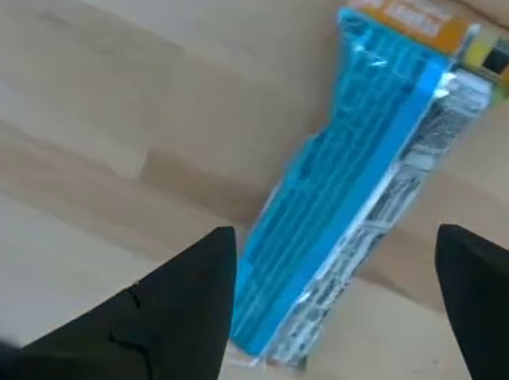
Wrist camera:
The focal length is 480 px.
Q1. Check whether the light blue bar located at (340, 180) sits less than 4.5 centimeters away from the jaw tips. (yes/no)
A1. Yes

